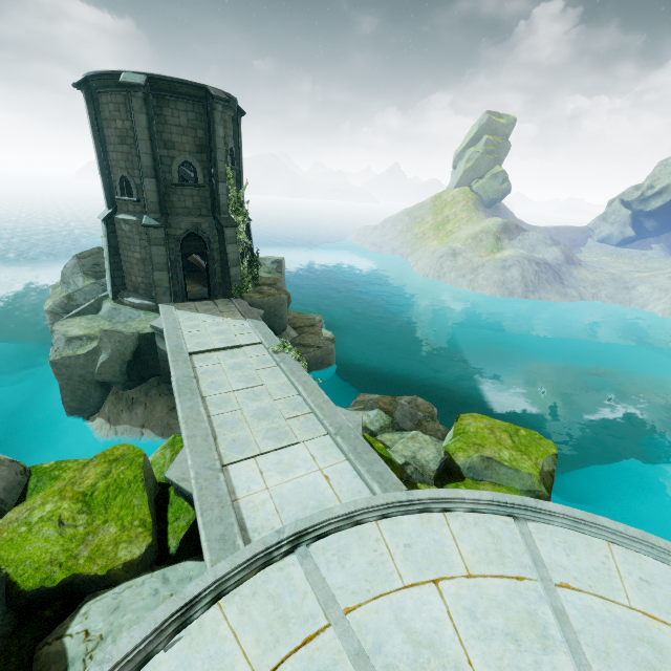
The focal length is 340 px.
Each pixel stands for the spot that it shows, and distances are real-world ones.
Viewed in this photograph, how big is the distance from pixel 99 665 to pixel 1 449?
66.9 feet

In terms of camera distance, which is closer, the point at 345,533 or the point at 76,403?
the point at 345,533

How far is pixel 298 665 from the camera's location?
4.68 metres

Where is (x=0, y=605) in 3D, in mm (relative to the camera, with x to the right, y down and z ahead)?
(-5304, 4275, 5312)

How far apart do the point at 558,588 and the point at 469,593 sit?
5.33 ft

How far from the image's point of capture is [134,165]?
50.6 feet

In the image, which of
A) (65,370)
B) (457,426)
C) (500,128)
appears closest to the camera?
(457,426)

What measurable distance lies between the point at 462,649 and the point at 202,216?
18.3m

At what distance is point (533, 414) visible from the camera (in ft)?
105

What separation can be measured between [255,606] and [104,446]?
13521mm

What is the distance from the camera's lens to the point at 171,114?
14.9 meters

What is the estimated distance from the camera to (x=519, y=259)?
43062mm

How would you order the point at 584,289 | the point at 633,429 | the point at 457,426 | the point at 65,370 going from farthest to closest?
the point at 584,289, the point at 633,429, the point at 65,370, the point at 457,426

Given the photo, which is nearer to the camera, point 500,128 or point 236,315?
point 236,315

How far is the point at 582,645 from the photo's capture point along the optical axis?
201 inches

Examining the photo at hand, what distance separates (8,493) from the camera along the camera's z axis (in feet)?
24.6

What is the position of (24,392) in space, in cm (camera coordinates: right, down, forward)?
(-1969, 362, 2125)

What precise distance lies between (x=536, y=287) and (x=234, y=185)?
38630mm

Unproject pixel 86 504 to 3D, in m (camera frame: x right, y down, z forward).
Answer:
(-5.15, 3.51, 6.95)

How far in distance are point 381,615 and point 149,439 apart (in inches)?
541

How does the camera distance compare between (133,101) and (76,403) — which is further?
(76,403)

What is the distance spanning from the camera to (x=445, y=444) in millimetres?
12992

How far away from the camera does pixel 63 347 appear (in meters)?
15.9
